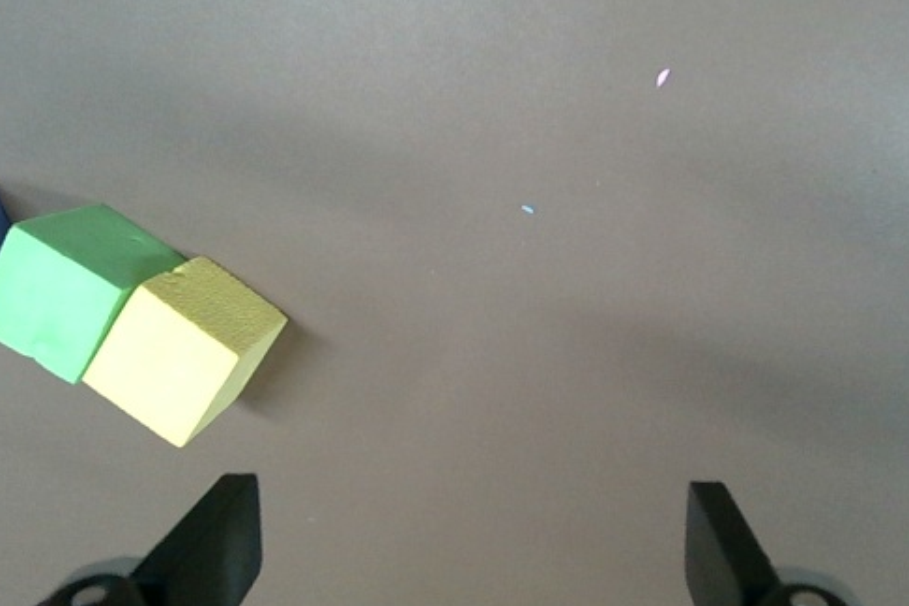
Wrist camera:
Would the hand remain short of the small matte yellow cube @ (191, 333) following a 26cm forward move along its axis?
no

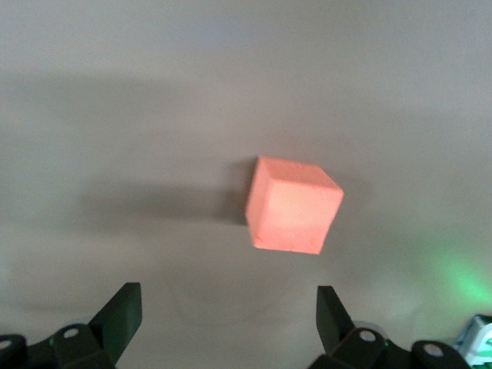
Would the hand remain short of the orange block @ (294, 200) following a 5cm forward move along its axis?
yes

